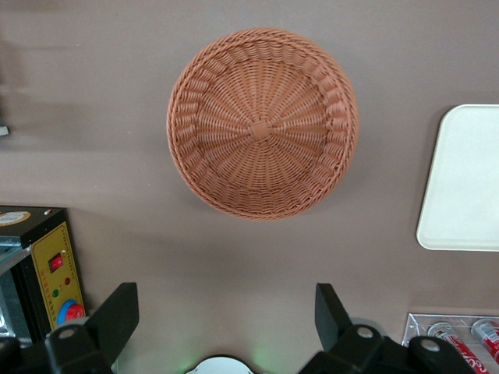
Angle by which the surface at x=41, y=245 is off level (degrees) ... 89
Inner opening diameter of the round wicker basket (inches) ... 10.8
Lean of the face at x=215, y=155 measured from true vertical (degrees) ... 87
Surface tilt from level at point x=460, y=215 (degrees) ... 0
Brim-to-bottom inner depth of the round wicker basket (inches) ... 1.7
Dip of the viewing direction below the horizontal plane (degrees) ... 71
